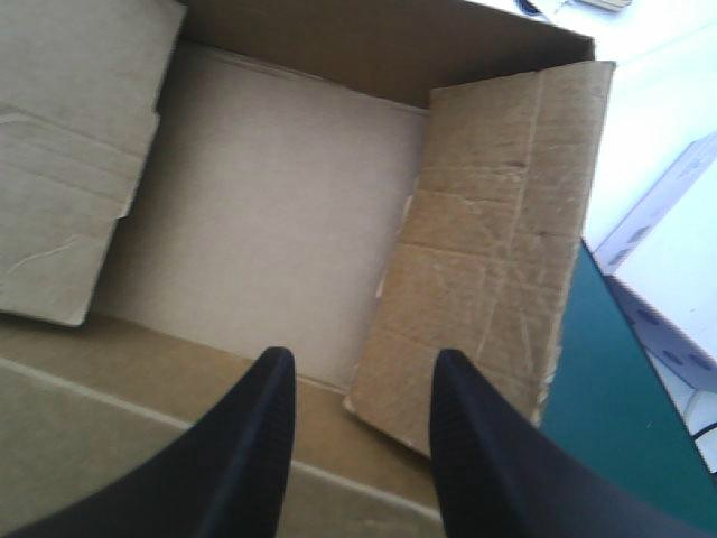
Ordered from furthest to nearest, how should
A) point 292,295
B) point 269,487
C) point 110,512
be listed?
1. point 292,295
2. point 269,487
3. point 110,512

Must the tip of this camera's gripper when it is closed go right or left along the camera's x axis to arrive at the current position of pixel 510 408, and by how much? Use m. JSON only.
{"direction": "right", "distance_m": 0.024}

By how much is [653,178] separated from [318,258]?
0.234 metres

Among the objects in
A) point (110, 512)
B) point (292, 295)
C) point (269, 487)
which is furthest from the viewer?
point (292, 295)

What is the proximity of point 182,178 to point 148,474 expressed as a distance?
29.2 centimetres

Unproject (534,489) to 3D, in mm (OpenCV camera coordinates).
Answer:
(22, 31, 70)

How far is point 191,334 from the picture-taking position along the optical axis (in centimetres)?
33.0

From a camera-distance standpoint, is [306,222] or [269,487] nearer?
[269,487]

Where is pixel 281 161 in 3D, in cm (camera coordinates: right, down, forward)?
(-4.7, -5.0, 34.2)

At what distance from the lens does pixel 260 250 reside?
0.335 metres

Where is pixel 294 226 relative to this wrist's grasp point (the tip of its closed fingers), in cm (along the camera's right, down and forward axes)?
(-4.0, -4.2, 21.4)

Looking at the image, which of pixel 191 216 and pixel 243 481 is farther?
pixel 191 216

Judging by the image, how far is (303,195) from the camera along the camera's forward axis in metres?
0.338

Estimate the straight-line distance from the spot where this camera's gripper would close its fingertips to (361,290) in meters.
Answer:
0.206

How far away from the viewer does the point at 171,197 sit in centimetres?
34.3

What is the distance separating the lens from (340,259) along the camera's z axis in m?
0.331

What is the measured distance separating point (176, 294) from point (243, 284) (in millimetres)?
41

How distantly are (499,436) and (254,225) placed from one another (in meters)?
0.270

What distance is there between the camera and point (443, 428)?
0.350 feet

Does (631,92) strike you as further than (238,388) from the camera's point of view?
Yes

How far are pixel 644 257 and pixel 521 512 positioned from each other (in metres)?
0.315

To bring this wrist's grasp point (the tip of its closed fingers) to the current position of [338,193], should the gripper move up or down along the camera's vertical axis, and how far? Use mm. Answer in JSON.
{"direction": "up", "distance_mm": 62}

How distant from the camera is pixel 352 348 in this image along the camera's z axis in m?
0.324

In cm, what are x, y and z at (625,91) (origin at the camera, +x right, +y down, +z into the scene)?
(18.5, -10.5, 38.6)

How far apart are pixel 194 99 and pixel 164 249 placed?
96 mm

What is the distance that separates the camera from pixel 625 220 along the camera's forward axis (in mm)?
372

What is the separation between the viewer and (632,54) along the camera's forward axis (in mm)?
391
